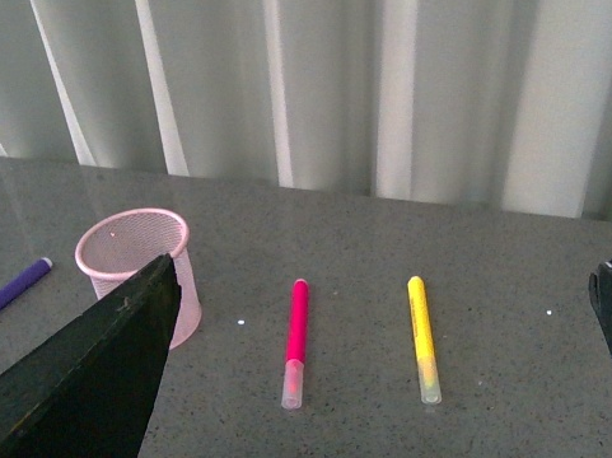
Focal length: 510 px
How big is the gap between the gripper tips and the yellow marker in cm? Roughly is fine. 38
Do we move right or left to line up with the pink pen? left
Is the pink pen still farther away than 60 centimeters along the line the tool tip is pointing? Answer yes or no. No.
